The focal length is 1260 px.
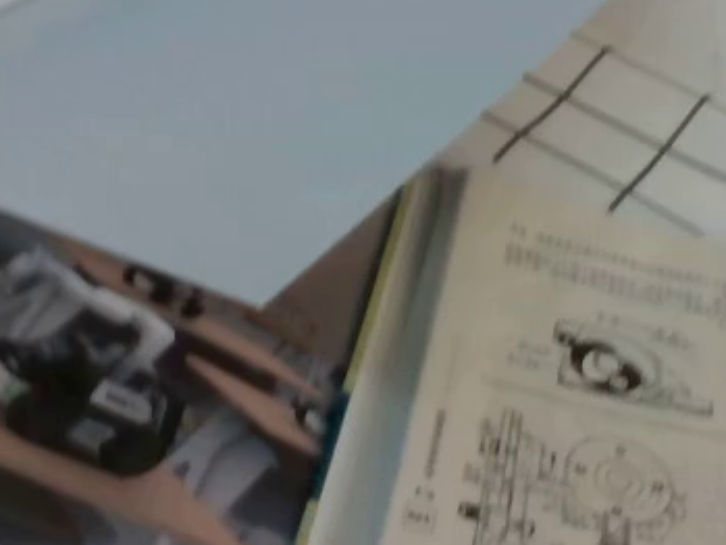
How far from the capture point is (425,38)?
0.439 meters

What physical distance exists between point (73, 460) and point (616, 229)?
8.22 inches

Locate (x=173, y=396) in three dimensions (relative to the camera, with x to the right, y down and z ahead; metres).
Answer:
(-0.054, 0.035, 0.360)

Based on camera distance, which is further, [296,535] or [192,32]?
[192,32]

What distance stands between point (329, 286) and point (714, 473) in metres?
0.135

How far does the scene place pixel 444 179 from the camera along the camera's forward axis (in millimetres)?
461

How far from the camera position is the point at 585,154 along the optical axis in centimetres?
50.6

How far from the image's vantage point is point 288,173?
36.8 cm

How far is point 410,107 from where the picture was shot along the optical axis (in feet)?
1.316

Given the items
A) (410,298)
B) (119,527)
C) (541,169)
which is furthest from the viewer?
(541,169)

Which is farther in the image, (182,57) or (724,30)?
(724,30)

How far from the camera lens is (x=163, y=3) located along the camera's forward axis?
46.2 cm

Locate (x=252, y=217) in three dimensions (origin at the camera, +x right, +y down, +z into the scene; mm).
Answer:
(-30, -15, 350)

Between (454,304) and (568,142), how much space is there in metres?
0.137

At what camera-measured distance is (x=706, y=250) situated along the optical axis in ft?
1.463

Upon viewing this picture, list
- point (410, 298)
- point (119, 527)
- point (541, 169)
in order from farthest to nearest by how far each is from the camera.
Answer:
point (541, 169), point (410, 298), point (119, 527)

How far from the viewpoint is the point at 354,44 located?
43.6 cm

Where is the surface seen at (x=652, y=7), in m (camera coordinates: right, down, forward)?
(0.125, -0.114, 0.545)

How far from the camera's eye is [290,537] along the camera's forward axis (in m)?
0.337

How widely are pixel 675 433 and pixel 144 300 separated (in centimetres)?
16.5

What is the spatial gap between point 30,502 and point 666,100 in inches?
13.13

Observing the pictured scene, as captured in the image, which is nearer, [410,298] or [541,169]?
[410,298]

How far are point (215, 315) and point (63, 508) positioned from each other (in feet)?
0.269
